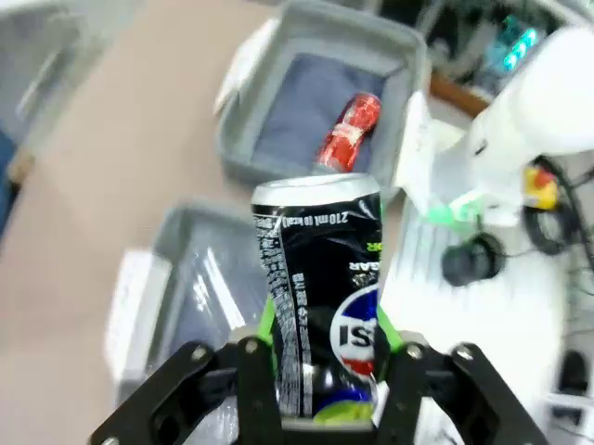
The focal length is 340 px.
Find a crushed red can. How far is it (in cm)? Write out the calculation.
Position in the image: (357, 120)
Edge pixels: (335, 124), (363, 138)
Span in the image = √((363 − 335)² + (138 − 124)²) = 31 px
Real span ≈ 4.4 cm
Distance from the camera = focal length × real span ÷ span in the image = 340 × 4.4 ÷ 31 = 48.3 cm
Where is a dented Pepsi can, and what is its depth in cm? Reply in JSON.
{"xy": [318, 222], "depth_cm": 11.1}
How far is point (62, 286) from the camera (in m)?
0.41
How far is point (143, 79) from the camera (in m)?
0.51
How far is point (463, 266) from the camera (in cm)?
53.5
